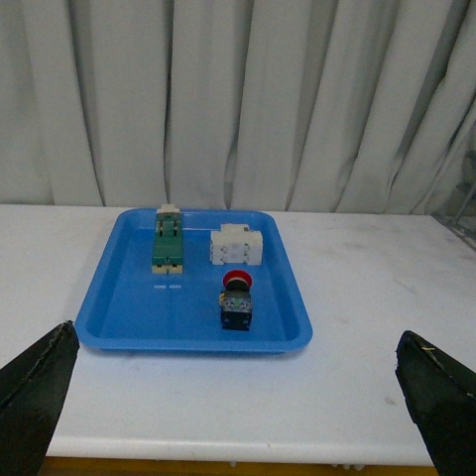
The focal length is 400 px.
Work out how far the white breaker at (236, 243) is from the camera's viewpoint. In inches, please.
22.9 in

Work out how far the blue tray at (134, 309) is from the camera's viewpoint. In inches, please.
19.9 in

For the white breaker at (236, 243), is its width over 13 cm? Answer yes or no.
No

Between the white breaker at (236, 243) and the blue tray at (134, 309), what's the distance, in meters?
0.178 m

